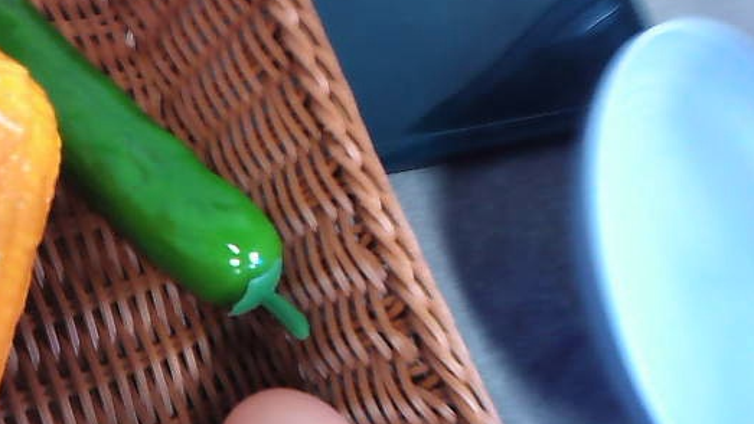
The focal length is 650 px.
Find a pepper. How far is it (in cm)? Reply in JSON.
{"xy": [198, 228], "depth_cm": 17.6}
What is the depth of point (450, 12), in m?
0.301
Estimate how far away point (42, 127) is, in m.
0.156
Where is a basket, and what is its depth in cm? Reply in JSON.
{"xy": [124, 367], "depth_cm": 19.3}
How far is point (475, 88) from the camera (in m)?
0.295
